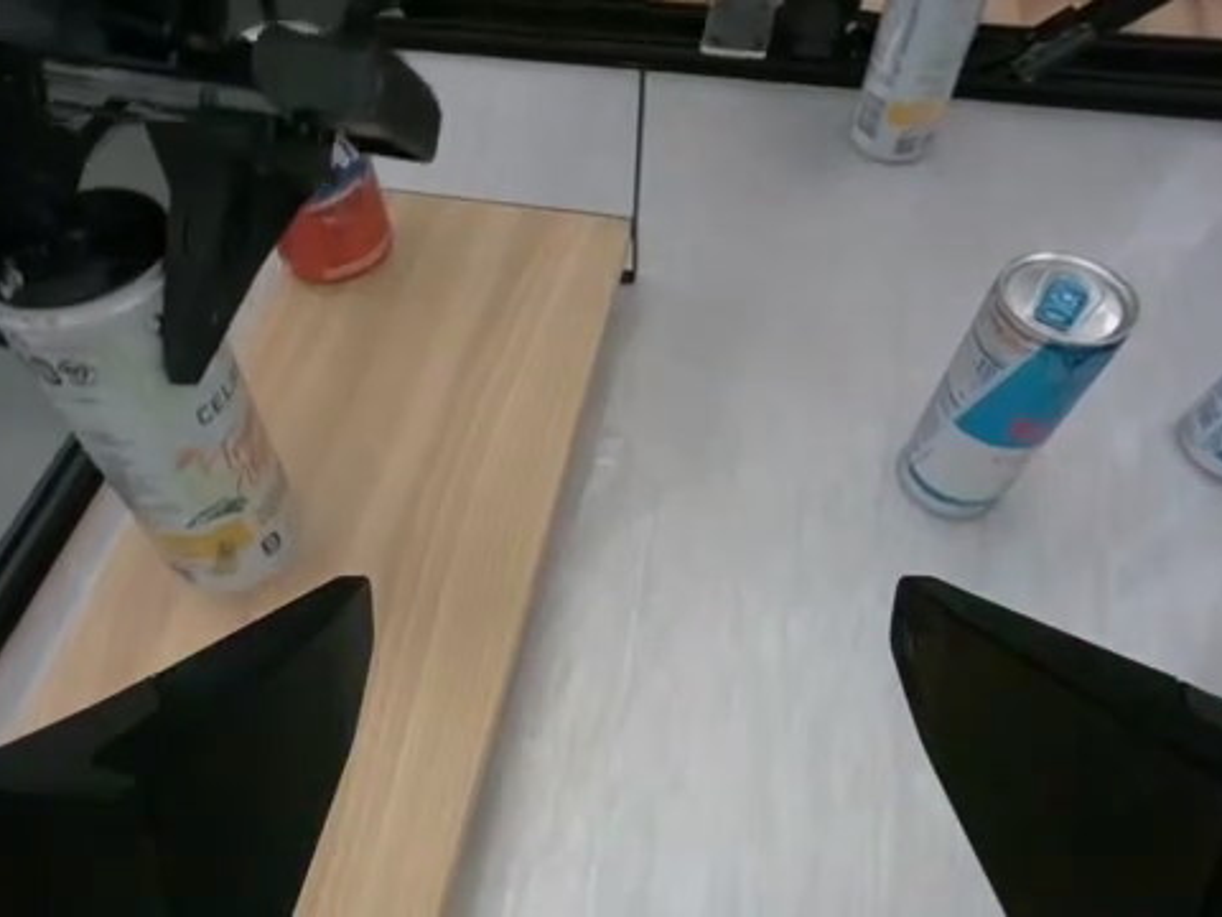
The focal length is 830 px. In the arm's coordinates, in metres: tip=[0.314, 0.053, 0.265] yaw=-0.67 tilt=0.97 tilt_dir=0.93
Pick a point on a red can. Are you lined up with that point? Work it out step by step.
Red can: pixel (334, 240)
Spot straight below the gripper: (607, 903)
Gap right in the picture ≈ -0.133 m
Gap up in the picture ≈ 0.300 m
Picture right, in the arm's axes = (cos(yaw), sin(yaw)) = (cos(-0.67), sin(-0.67)) = (0.784, -0.621)
Picture up, in the arm's axes = (-sin(yaw), cos(yaw)) = (0.621, 0.784)
Move = gap right * picture right + gap up * picture up = -0.133 * (0.784, -0.621) + 0.300 * (0.621, 0.784) = (0.082, 0.318) m
Goal = tip + move = (0.314, 0.053) + (0.082, 0.318) = (0.396, 0.371) m
Distance to move = sqrt(0.082^2 + 0.318^2) = 0.328 m
Lined up (within 0.02 m)? 0.328 >= 0.02, so no
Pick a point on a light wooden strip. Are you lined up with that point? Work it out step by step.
Light wooden strip: pixel (421, 365)
Spot straight below the gripper: (607, 903)
Gap right in the picture ≈ -0.088 m
Gap up in the picture ≈ 0.244 m
Picture right, in the arm's axes = (cos(yaw), sin(yaw)) = (cos(-0.67), sin(-0.67)) = (0.784, -0.621)
Picture up, in the arm's axes = (-sin(yaw), cos(yaw)) = (0.621, 0.784)
Move = gap right * picture right + gap up * picture up = -0.088 * (0.784, -0.621) + 0.244 * (0.621, 0.784) = (0.083, 0.246) m
Goal = tip + move = (0.314, 0.053) + (0.083, 0.246) = (0.397, 0.299) m
Distance to move = sqrt(0.083^2 + 0.246^2) = 0.260 m
Lined up (within 0.02 m)? 0.260 >= 0.02, so no
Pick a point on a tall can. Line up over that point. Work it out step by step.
Tall can: pixel (1055, 322)
Spot straight below the gripper: (607, 903)
Gap right in the picture ≈ 0.177 m
Gap up in the picture ≈ 0.180 m
Picture right, in the arm's axes = (cos(yaw), sin(yaw)) = (cos(-0.67), sin(-0.67)) = (0.784, -0.621)
Picture up, in the arm's axes = (-sin(yaw), cos(yaw)) = (0.621, 0.784)
Move = gap right * picture right + gap up * picture up = 0.177 * (0.784, -0.621) + 0.180 * (0.621, 0.784) = (0.251, 0.031) m
Goal = tip + move = (0.314, 0.053) + (0.251, 0.031) = (0.565, 0.084) m
Distance to move = sqrt(0.251^2 + 0.031^2) = 0.253 m
Lined up to begin with (within 0.02 m)? 0.253 >= 0.02, so no
